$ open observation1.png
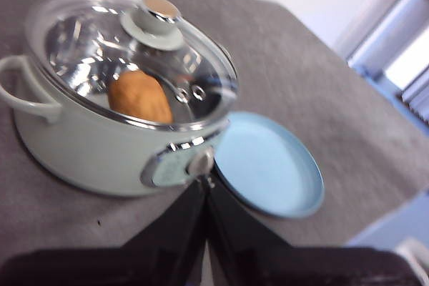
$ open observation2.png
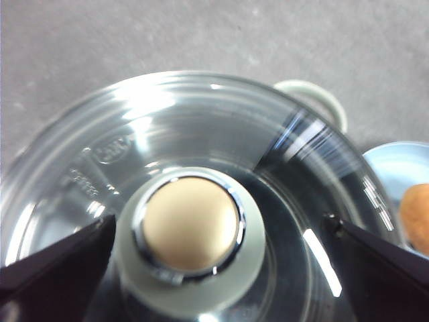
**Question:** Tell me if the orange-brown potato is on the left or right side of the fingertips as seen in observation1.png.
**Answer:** left

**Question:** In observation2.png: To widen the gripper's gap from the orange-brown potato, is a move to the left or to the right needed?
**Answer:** left

